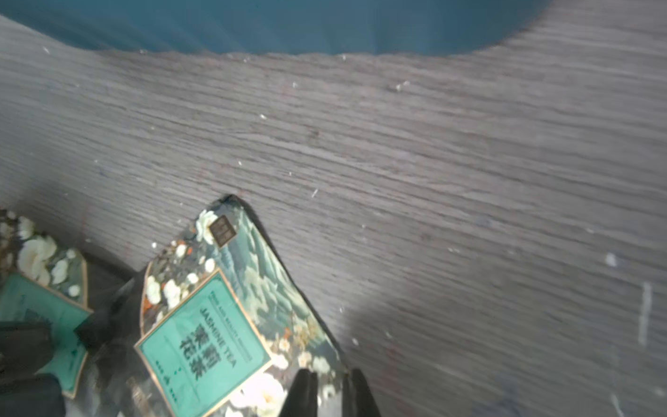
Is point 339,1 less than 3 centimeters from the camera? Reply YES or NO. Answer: NO.
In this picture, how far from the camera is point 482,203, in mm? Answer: 101 millimeters.
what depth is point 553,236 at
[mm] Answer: 95 millimeters.
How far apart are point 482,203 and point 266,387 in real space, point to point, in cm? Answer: 9.6 centimeters.
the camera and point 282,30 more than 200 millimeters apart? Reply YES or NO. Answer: NO.
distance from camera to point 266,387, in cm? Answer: 11.6 centimeters.
